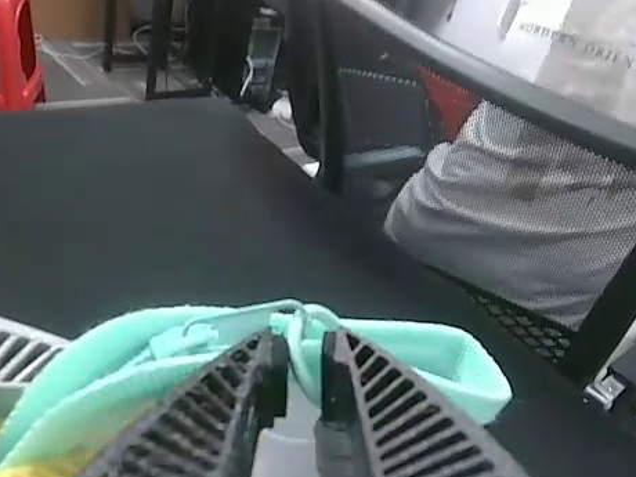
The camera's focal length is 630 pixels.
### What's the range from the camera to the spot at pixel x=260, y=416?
0.112 meters.

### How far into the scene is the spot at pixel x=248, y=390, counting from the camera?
0.103 meters.

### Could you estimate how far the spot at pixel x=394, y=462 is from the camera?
0.087 meters.

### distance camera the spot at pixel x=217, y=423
0.096 meters.

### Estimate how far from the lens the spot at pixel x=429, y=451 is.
0.088 meters.

